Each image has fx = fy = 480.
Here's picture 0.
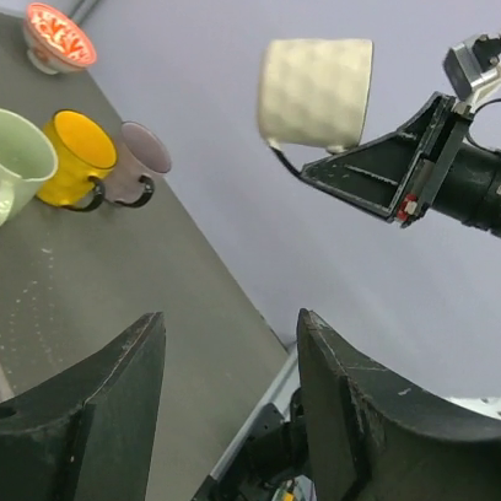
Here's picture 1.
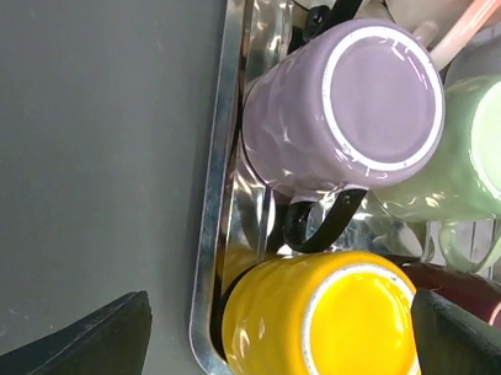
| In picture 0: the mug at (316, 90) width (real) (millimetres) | 84 |
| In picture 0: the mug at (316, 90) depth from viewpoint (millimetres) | 363 |
